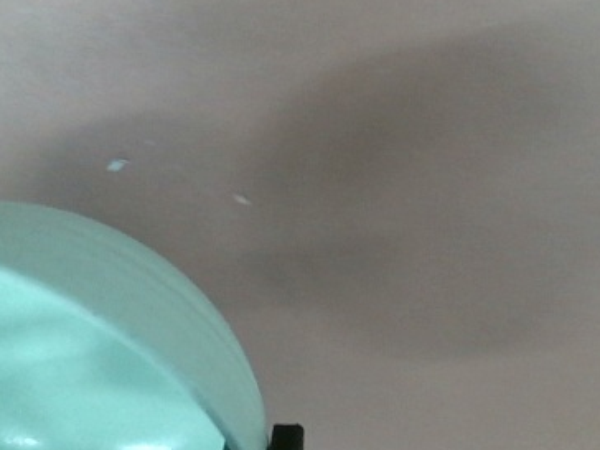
What's the distance from my viewpoint to the surface at (295, 65)?
Answer:
246 millimetres, roughly.
How far is the surface at (271, 40) from me, looking through this camera?
Answer:
The camera is 244 millimetres from the surface at (271, 40).
In terms of depth, which comes first from the camera: the surface at (412, 51) or the surface at (162, 226)?
Answer:
The surface at (412, 51), by the look of it.
What's the camera's distance to the surface at (251, 427)?
Answer:
Close to 136 millimetres.
Which of the two, the surface at (419, 14) or the surface at (404, 282), is further from the camera?
Answer:
Probably the surface at (404, 282).
